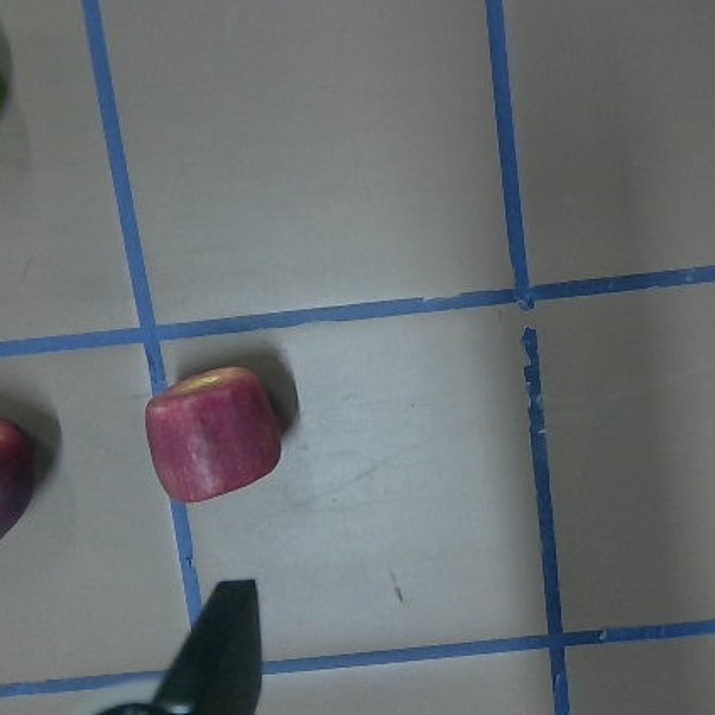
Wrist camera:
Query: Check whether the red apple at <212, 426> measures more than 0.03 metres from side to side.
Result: yes
